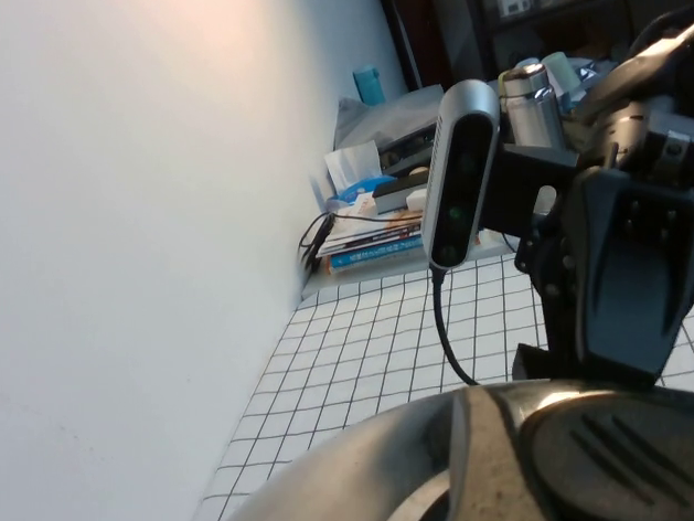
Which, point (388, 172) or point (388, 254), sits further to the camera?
point (388, 172)

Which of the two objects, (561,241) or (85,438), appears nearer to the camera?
(561,241)

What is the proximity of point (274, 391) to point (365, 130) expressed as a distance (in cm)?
104.1

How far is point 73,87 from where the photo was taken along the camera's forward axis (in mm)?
755

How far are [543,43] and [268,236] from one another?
2.694m

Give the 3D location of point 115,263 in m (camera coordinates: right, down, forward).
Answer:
(-0.258, 0.003, 0.744)

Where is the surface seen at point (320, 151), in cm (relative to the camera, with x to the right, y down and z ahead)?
(-6.5, -26.6, 163.3)

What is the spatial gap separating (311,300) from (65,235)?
0.576 meters

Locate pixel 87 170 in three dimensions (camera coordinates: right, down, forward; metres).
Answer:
(-0.286, -0.099, 0.741)

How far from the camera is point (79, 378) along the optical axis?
0.646m

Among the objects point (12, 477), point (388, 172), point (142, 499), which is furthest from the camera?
point (388, 172)

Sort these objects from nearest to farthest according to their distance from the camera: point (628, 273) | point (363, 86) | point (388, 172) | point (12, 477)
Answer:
1. point (628, 273)
2. point (12, 477)
3. point (388, 172)
4. point (363, 86)

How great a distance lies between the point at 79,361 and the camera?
65.2cm

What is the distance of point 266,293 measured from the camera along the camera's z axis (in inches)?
43.69

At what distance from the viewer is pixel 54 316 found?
2.089 ft

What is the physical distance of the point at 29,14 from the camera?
714mm

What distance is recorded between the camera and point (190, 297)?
34.52 inches

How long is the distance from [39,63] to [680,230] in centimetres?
68.1

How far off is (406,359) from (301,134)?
76.7 cm

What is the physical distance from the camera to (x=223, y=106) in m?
1.144

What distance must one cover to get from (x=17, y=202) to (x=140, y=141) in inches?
10.11

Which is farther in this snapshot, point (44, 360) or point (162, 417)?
point (162, 417)

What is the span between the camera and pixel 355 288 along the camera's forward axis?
1175 mm
